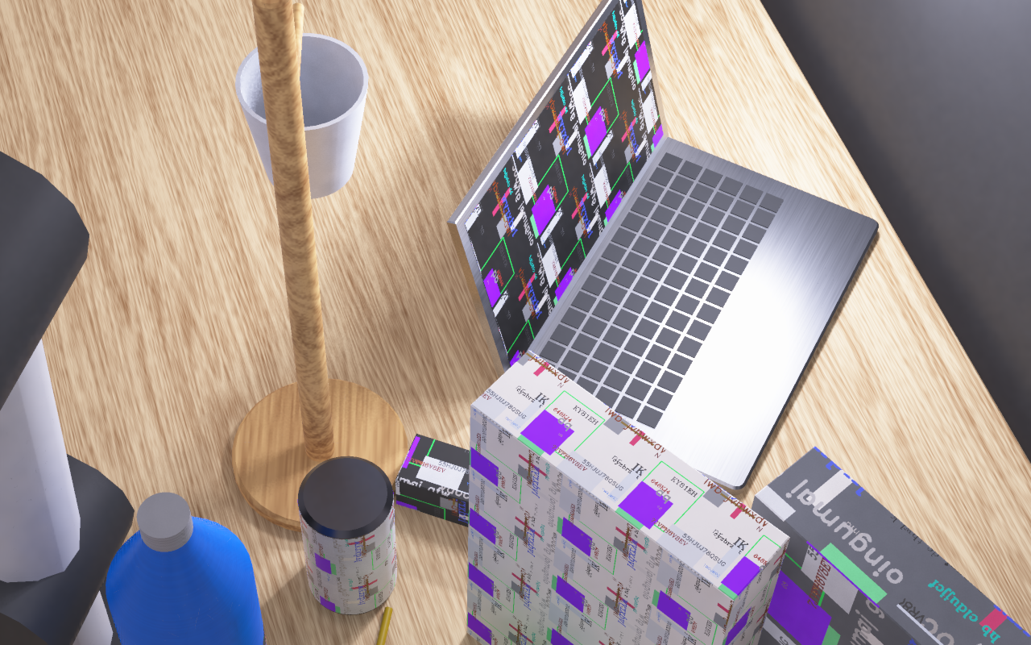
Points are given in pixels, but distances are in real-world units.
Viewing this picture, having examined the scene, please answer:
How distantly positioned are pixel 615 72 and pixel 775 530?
0.552 m

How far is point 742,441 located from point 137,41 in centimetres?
67.4

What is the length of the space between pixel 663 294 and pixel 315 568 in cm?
38.9

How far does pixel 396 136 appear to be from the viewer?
1633 millimetres

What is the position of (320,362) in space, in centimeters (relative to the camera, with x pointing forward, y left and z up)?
(131.7, 13.9, -2.8)

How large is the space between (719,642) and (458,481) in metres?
0.350

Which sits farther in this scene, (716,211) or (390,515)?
(716,211)

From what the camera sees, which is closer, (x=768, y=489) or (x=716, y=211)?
(x=768, y=489)

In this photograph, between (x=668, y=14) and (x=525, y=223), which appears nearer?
(x=525, y=223)

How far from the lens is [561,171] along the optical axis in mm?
1462

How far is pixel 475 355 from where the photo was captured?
4.917 feet

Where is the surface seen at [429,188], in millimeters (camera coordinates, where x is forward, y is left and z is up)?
(1600, 74, 116)

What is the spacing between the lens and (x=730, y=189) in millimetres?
1592

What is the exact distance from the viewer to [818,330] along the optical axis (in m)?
1.509

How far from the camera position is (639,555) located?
1.081 meters

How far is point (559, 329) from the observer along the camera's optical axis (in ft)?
4.923

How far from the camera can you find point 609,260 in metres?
1.544
